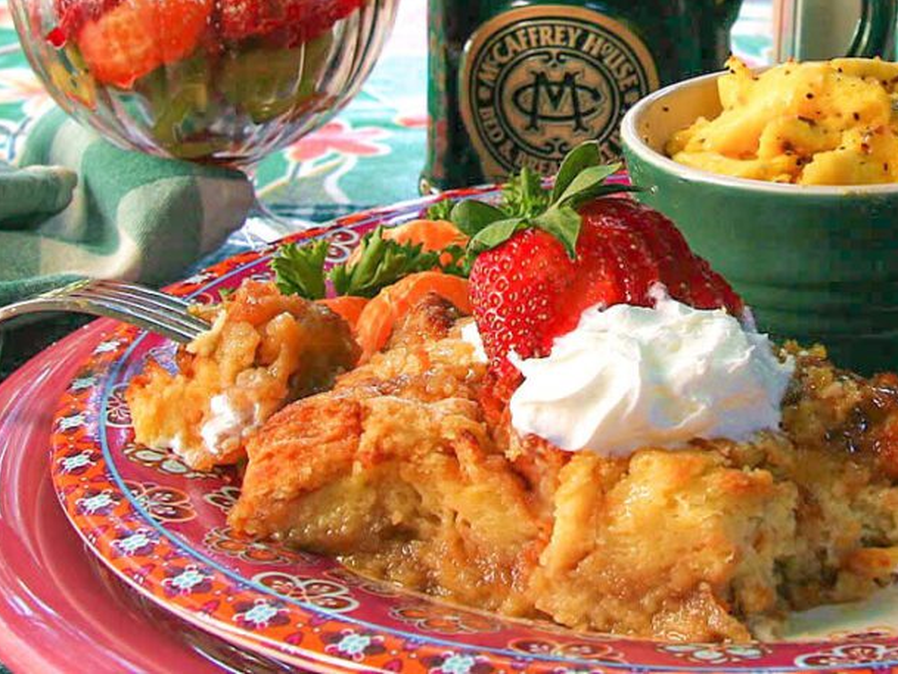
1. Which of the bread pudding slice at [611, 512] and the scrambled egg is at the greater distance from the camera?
The scrambled egg.
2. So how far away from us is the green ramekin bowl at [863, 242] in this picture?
64.2cm.
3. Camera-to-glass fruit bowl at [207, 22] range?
73.3cm.
